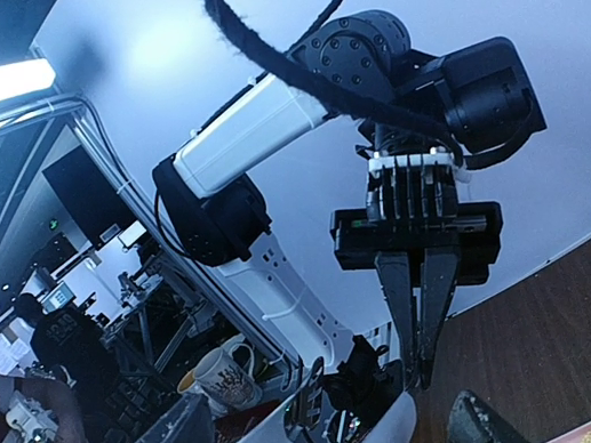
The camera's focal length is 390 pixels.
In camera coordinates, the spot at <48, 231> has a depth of 164in.
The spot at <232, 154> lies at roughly 13in from the camera.
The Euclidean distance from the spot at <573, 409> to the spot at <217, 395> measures 26in.
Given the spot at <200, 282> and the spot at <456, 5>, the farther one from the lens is the spot at <200, 282>.
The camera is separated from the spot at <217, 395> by 30in.
